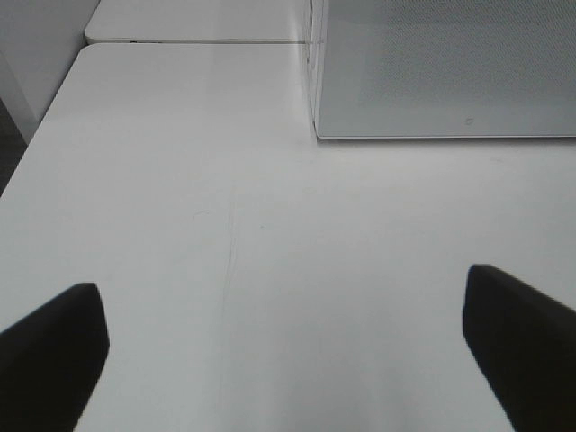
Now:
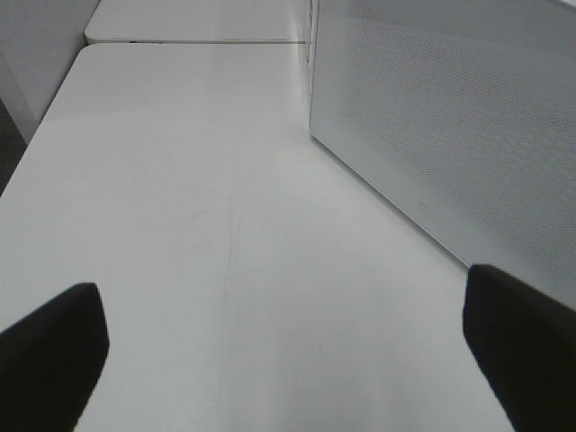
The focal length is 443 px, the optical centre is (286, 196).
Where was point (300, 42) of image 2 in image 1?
[300, 42]
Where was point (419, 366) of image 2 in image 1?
[421, 366]
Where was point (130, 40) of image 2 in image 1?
[130, 40]
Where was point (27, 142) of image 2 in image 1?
[27, 142]
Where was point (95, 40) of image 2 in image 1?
[95, 39]
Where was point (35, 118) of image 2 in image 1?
[35, 118]
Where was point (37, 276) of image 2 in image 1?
[37, 277]
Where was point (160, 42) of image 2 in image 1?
[160, 42]
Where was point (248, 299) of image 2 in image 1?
[250, 299]
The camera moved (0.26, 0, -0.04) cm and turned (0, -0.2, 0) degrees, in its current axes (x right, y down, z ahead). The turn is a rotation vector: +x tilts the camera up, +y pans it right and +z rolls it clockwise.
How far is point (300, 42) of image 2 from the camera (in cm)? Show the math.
Same point in image 1: (300, 42)
Lens distortion: small
Corrected for the turn = (300, 42) rotated by (0, 0.2, 0) degrees = (302, 42)
Parallax in x = 302 - 300 = 2 px, too small to triangulate
Estimated depth ≈ 72.2 cm
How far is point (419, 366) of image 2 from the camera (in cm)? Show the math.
Same point in image 1: (421, 366)
Lens distortion: small
Corrected for the turn = (421, 366) rotated by (0, 0.2, 0) degrees = (423, 366)
Parallax in x = 423 - 419 = 4 px, too small to triangulate
Estimated depth ≈ 36.7 cm
